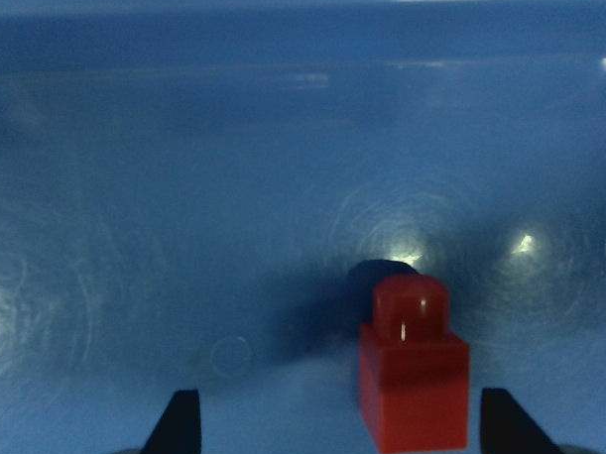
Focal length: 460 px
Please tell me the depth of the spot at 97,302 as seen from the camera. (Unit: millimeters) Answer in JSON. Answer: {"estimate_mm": 172}
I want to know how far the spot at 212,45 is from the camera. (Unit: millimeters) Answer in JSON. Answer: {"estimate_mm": 157}
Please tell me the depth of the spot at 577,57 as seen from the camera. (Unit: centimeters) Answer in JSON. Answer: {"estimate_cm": 18.1}
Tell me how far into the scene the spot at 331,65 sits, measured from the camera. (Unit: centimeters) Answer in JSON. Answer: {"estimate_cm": 17.2}
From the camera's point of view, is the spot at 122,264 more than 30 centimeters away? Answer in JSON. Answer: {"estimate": false}
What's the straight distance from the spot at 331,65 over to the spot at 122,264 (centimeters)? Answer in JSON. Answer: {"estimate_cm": 10.8}
